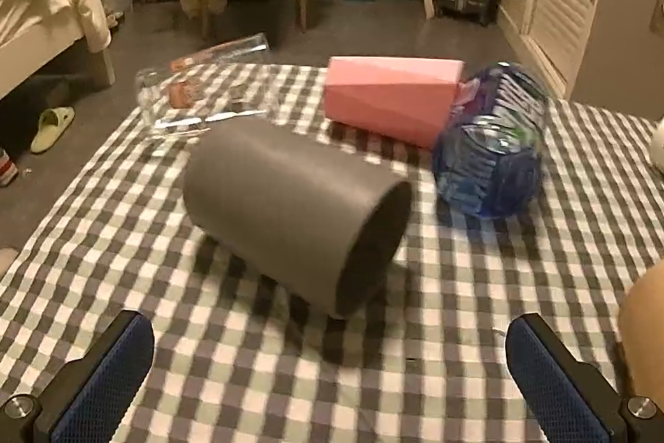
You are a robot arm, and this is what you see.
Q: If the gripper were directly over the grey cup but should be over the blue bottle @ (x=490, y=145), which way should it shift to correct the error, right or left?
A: right
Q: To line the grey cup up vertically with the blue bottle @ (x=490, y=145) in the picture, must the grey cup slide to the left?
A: no
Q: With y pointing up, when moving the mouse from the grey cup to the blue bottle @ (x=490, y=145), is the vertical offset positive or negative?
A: positive
